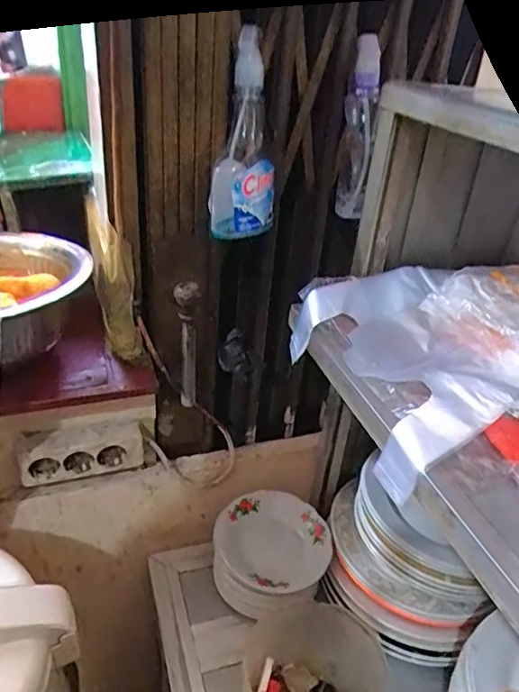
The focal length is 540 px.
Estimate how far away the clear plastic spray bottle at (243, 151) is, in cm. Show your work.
Edges: (245, 24), (245, 239)
Physical size ≈ 22.3 cm
Size in the image = 239 − 24 = 215 px
Distance from the camera = focal length × physical size ÷ size in the image = 540 × 22.3 ÷ 215 = 56.0 cm
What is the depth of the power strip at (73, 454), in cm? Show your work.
Edges: (19, 463), (143, 439)
Physical size ≈ 16.4 cm
Size in the image = √((143 − 19)² + (463 − 439)²) = 126 px
Distance from the camera = focal length × physical size ÷ size in the image = 540 × 16.4 ÷ 126 = 70.3 cm
